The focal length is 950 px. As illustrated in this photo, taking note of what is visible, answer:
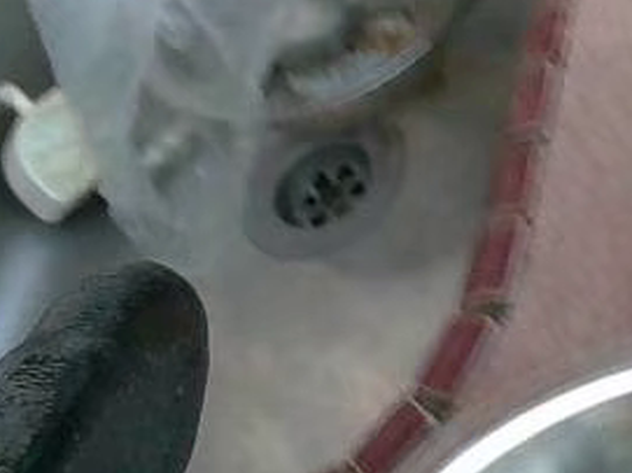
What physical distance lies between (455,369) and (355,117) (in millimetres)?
280

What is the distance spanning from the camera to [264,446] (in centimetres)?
39.0

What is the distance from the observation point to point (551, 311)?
6.91 inches

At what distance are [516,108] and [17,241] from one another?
342 mm

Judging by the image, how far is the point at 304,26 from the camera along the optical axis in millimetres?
459

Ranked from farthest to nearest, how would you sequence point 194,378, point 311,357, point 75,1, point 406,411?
point 75,1, point 311,357, point 406,411, point 194,378

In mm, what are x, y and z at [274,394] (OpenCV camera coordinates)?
(-17, 67, 401)

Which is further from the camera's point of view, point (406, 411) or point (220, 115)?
point (220, 115)

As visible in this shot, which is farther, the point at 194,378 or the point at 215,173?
the point at 215,173

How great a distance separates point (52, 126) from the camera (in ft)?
1.556

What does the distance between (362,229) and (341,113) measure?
61 millimetres

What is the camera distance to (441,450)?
172 mm

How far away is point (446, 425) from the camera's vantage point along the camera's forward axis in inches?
6.86

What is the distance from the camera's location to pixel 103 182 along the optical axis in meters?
0.468

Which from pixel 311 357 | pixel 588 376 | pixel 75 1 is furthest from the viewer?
pixel 75 1

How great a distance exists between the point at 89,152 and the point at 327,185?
11.5 cm

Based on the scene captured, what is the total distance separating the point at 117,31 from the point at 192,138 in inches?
2.33

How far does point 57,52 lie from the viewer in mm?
450

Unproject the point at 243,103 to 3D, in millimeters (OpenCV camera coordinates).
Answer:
(-29, -56, 404)

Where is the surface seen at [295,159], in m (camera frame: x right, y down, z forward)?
(-0.009, -0.037, 0.455)

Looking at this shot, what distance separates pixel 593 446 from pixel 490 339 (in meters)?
0.033

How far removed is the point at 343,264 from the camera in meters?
0.419

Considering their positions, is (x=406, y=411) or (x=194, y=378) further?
(x=406, y=411)
